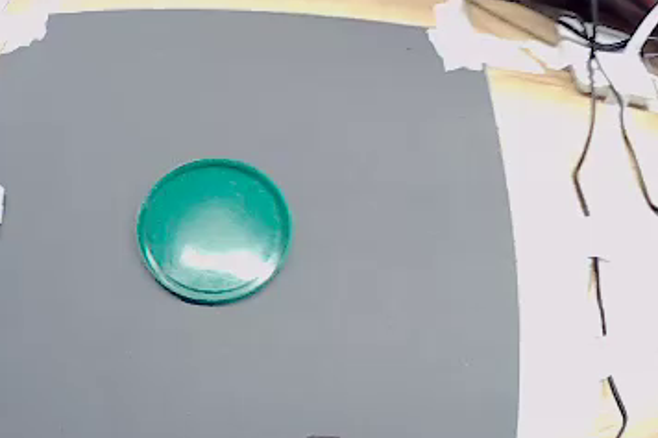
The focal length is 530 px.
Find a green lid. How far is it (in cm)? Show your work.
Location: (211, 220)
Opposite edges: (152, 271), (277, 188)
Span in the image = √((277 − 152)² + (271 − 188)²) = 150 px
Real span ≈ 8.5 cm
Depth = focal length × real span ÷ span in the image = 530 × 8.5 ÷ 150 = 30.0 cm
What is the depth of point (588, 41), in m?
0.371
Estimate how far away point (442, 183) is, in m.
0.311
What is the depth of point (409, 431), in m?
0.233
